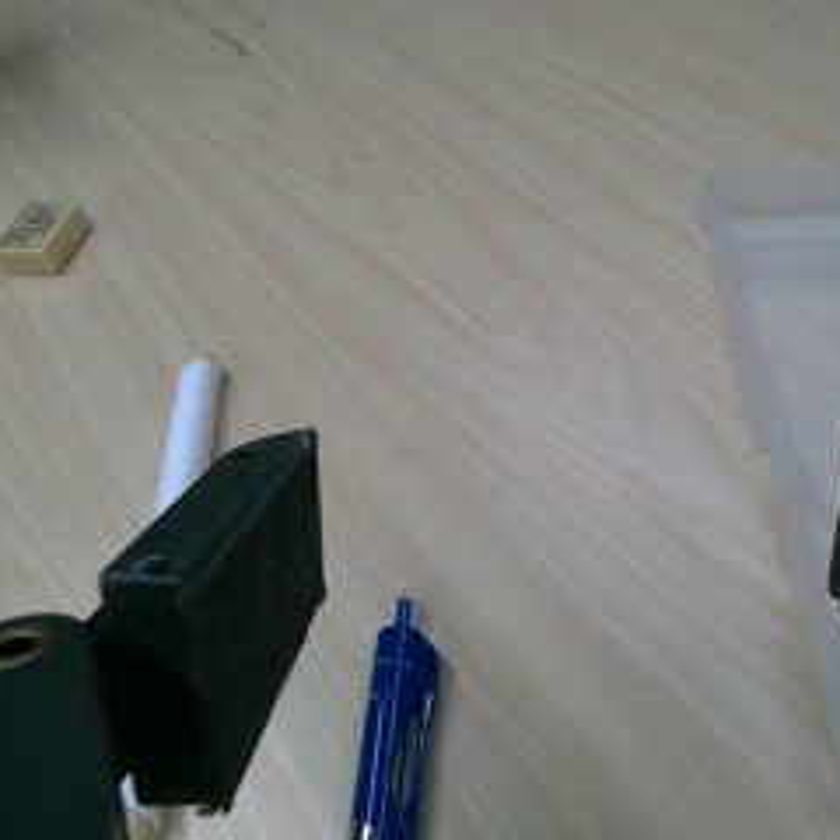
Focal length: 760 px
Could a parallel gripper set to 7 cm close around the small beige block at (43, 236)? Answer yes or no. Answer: Yes
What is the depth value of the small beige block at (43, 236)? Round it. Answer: Roughly 29 cm
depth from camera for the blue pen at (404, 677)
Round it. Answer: Roughly 18 cm
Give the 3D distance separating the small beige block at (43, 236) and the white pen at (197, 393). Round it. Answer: Roughly 12 cm
